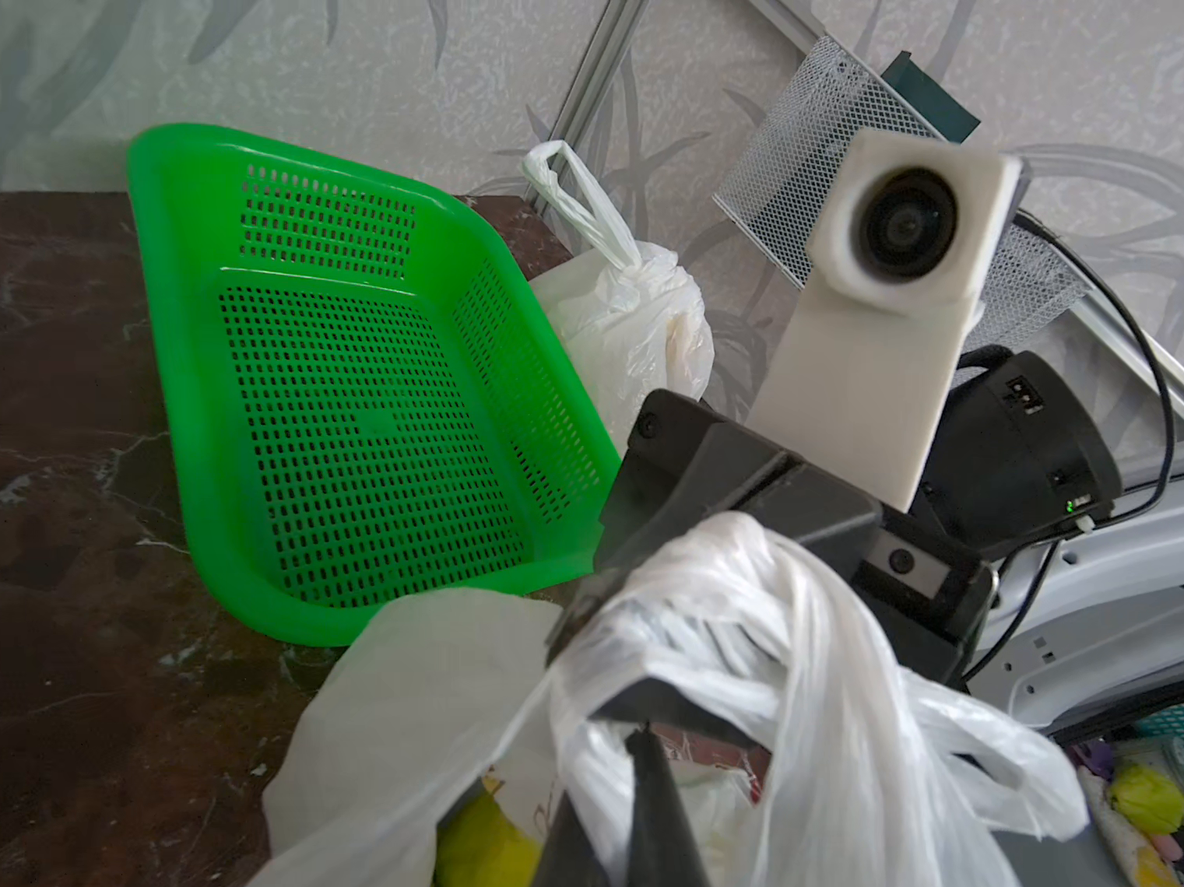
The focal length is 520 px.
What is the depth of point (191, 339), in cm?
27.7
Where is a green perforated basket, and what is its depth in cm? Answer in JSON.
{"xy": [393, 452], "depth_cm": 41.4}
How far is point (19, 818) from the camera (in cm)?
22.0
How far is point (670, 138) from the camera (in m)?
0.73
